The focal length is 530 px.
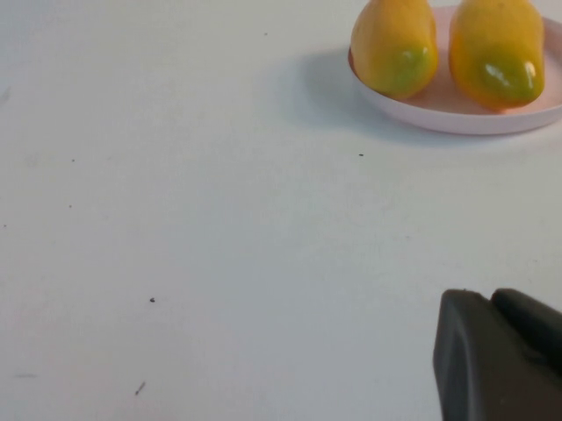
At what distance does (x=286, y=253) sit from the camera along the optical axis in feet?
0.99

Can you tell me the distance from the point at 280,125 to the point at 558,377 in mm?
340

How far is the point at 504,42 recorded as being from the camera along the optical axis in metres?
0.35

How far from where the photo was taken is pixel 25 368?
25.7 centimetres

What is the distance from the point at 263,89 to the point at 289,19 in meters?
0.14

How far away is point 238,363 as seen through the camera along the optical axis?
0.820 feet

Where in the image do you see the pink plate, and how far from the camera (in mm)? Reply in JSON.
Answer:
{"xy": [457, 114], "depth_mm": 355}

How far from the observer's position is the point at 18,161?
38.9 cm

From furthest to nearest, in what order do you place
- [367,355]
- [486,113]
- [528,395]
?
[486,113] > [367,355] > [528,395]

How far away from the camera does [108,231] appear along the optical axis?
0.33m

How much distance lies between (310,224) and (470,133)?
0.14 m

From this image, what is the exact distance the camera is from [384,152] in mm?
365

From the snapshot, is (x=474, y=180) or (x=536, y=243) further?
(x=474, y=180)

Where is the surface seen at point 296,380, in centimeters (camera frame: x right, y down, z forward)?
(0.8, 7.1, 24.1)

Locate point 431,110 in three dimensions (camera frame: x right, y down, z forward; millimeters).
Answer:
(104, -76, 361)

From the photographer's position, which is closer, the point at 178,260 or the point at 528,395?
the point at 528,395

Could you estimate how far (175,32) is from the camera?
0.54 m

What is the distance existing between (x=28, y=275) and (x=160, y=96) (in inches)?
7.91
